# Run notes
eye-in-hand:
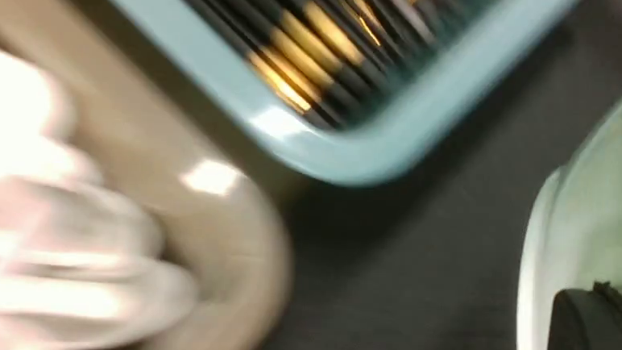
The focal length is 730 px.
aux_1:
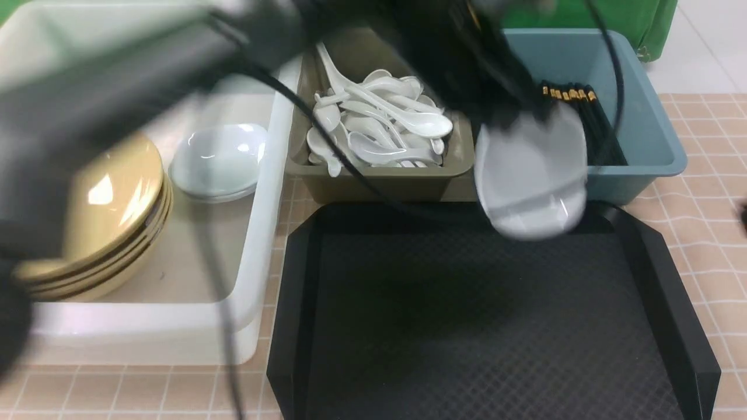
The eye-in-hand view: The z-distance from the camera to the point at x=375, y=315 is 33.4 cm.
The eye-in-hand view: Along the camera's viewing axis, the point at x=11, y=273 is 27.8 cm out.
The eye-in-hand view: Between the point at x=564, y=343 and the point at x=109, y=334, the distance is 21.7 cm.
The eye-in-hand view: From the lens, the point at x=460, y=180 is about 35.1 cm away.
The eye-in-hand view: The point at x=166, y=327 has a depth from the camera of 29.2 cm.
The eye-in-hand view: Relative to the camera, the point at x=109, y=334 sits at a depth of 28.3 cm.
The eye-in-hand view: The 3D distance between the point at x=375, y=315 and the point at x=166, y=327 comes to 9.6 cm.
